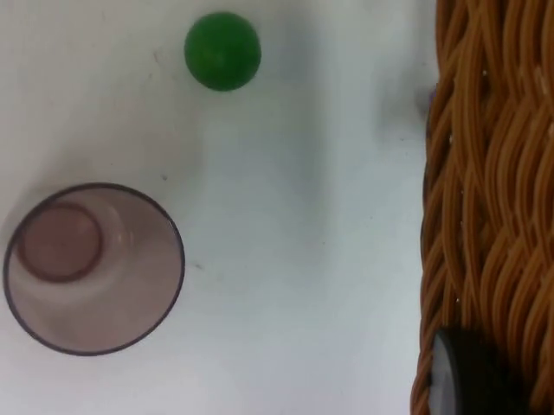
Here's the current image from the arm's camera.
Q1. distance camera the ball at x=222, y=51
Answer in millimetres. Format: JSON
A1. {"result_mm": 302}

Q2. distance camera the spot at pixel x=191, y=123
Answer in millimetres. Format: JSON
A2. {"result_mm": 332}

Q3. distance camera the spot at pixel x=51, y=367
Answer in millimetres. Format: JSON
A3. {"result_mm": 298}

